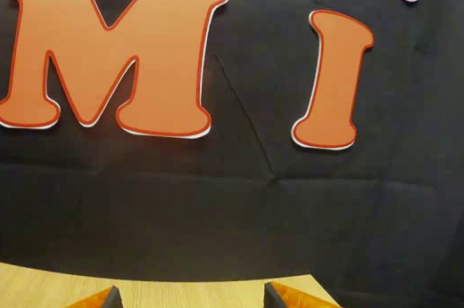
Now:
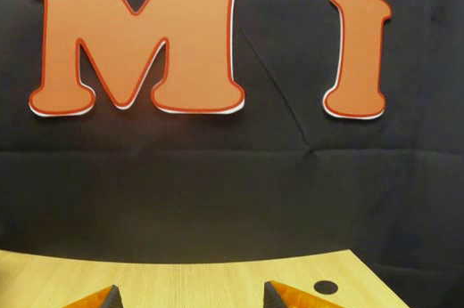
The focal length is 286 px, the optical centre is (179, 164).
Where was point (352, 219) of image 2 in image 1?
[313, 246]
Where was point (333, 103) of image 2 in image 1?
[302, 133]
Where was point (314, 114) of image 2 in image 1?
[281, 143]
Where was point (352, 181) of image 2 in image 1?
[315, 209]
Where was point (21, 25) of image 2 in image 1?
out of view
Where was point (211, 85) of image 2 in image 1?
[178, 108]
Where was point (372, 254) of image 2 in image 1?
[333, 279]
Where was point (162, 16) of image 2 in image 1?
[135, 33]
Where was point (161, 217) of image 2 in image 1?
[119, 235]
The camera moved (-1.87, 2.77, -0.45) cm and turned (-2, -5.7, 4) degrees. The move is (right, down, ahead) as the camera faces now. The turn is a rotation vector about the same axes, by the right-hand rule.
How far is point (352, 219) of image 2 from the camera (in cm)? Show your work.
Match in image 1: (313, 246)
Lens distortion: too large to triangulate
Estimated depth ~ 60.2 cm
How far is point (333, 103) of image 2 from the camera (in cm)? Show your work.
Match in image 1: (302, 133)
Lens distortion: too large to triangulate
Estimated depth ~ 48.3 cm
